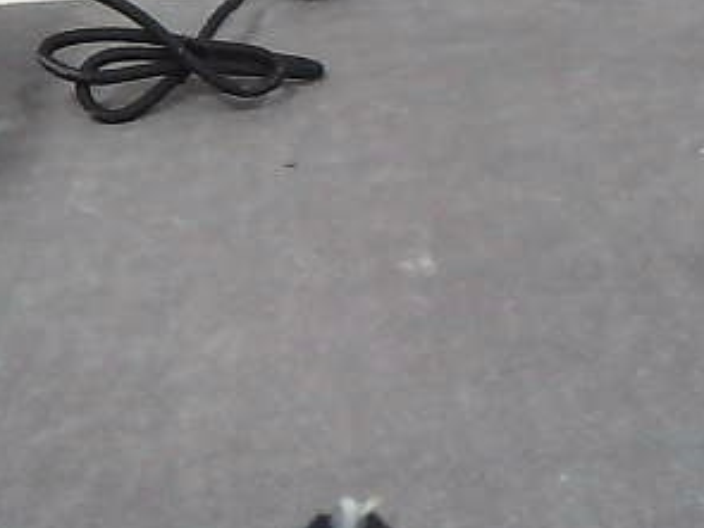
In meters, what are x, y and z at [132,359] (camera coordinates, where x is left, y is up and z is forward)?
(0.075, -0.033, 0.367)

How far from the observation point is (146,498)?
1.008 ft

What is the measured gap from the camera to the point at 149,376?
0.358 m

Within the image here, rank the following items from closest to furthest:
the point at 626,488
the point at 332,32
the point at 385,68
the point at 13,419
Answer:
the point at 626,488 < the point at 13,419 < the point at 385,68 < the point at 332,32

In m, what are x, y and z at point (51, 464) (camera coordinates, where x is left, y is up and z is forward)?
(0.090, -0.060, 0.321)

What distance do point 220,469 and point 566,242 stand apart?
179mm

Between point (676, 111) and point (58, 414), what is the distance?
1.116ft

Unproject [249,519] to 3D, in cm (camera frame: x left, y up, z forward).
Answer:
(2.9, -7.2, 29.9)

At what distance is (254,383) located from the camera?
354mm

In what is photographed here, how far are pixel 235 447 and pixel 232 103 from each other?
0.276m

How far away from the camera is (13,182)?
0.489 metres

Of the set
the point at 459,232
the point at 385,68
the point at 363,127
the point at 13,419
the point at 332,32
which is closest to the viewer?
the point at 13,419

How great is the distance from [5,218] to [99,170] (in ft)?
0.179

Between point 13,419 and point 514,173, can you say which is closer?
point 13,419

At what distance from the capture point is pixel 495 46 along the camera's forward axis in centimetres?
62.4

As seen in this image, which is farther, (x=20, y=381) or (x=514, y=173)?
(x=514, y=173)

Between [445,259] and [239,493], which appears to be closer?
[239,493]

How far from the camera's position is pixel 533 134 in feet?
1.695

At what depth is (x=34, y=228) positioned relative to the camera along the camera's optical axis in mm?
450

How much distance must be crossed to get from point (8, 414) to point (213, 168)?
0.186 meters

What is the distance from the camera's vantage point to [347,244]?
432 millimetres

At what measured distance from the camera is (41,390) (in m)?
0.353
